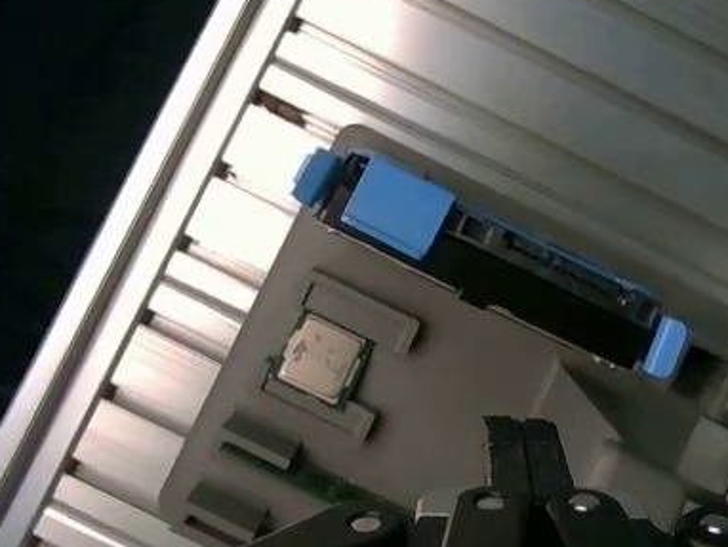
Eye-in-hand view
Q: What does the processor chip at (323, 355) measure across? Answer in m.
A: Approximately 0.034 m.
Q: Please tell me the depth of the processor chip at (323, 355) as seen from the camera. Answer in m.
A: Approximately 0.348 m.
